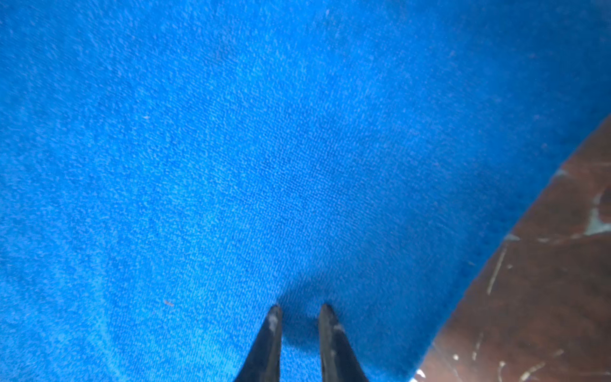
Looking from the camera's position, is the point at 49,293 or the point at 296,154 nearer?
the point at 296,154

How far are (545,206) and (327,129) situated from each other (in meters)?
0.084

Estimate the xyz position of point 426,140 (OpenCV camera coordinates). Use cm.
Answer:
(4.7, -1.8, 7.9)

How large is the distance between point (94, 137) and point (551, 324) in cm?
20.5

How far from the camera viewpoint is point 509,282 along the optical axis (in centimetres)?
8.5

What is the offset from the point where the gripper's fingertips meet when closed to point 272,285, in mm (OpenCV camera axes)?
(-10, -12, 1)

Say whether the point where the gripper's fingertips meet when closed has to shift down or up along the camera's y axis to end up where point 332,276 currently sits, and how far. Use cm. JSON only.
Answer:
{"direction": "up", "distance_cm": 1.7}

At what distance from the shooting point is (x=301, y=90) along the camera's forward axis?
83 mm

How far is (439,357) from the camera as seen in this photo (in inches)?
3.68

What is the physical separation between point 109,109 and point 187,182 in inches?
1.80

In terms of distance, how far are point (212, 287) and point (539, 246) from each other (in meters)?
0.134

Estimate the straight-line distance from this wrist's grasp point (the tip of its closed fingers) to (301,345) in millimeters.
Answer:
14

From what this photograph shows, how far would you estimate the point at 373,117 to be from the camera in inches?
3.17

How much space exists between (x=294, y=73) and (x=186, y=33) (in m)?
0.046

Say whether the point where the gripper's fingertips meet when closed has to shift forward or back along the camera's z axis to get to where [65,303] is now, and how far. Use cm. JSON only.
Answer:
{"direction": "forward", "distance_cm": 1.9}

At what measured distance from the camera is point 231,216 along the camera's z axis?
3.67 inches

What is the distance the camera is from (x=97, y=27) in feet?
0.296

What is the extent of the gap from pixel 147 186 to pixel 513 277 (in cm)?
15.6

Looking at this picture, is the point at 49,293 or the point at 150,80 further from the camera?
the point at 49,293

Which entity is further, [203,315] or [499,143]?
[203,315]

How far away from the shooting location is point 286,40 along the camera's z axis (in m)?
0.081

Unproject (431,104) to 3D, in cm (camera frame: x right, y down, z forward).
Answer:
(4.8, -3.0, 7.7)

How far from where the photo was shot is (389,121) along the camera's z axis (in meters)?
0.080

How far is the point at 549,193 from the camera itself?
78 millimetres

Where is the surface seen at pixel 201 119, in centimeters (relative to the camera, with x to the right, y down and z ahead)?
(-4.0, -2.8, 8.9)
